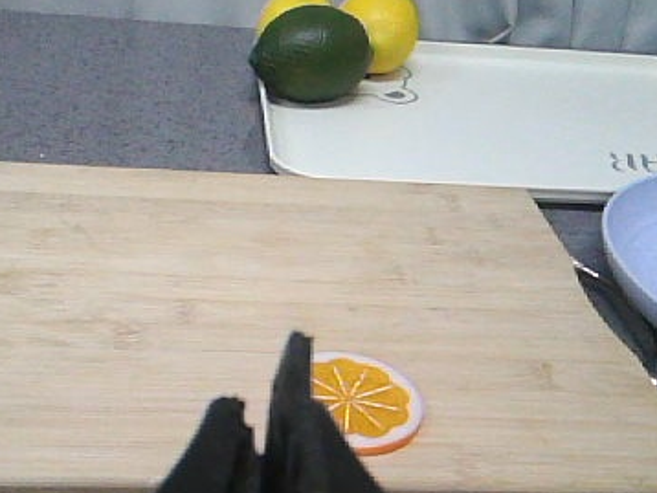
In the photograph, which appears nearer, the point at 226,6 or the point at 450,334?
the point at 450,334

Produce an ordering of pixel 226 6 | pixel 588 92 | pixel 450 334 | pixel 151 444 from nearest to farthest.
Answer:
1. pixel 151 444
2. pixel 450 334
3. pixel 588 92
4. pixel 226 6

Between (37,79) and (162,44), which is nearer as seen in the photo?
(37,79)

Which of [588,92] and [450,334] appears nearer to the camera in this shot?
[450,334]

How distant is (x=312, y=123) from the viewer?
2.066ft

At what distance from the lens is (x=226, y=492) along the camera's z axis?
9.4 cm

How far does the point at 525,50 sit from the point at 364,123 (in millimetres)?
215

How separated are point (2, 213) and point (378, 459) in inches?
9.35

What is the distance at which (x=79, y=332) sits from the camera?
0.374m

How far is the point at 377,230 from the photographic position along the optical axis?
0.479 metres

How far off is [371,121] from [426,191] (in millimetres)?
136

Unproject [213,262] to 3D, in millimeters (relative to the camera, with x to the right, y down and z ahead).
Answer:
(-56, 8, 432)

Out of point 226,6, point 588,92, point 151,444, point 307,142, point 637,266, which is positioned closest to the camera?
point 151,444

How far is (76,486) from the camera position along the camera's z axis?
0.304 m

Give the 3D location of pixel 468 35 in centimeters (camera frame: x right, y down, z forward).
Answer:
(12.9, -19.5, 84.7)

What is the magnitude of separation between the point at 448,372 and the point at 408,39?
384mm

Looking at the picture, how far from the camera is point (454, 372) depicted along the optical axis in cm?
38.2

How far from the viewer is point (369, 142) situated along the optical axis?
2.009 ft

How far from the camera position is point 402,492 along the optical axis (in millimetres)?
324

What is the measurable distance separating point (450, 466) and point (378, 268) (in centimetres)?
13.4

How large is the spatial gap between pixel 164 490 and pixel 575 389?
1.033ft

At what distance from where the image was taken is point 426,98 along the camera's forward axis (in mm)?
694

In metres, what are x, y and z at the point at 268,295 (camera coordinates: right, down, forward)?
(-0.028, 0.023, 0.414)
